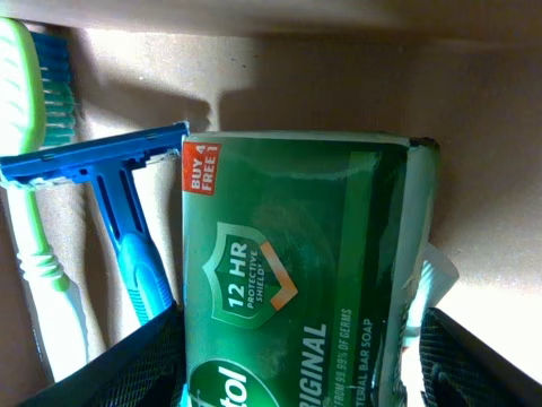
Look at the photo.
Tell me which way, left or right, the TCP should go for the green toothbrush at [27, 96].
left

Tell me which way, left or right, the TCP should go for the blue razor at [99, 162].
left

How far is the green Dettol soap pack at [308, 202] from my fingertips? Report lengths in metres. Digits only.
0.042

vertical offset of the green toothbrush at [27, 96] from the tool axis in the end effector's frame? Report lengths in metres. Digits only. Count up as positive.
0.058

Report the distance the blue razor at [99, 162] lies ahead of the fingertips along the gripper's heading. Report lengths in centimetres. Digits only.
0.9

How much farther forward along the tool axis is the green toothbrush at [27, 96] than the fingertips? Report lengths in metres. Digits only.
0.014

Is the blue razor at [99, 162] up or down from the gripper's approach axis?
up

